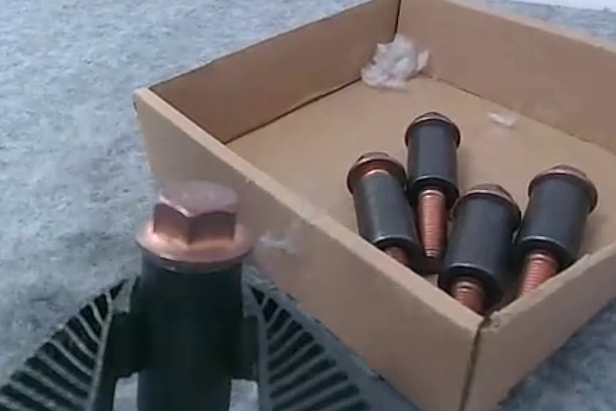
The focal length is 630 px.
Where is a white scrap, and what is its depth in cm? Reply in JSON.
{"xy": [393, 59], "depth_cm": 30.4}
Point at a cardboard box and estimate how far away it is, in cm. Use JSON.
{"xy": [323, 264], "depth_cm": 17.3}
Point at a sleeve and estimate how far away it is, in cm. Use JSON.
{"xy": [182, 362], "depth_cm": 11.2}
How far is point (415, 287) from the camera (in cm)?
14.8
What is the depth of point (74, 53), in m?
0.382
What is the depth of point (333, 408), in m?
0.088
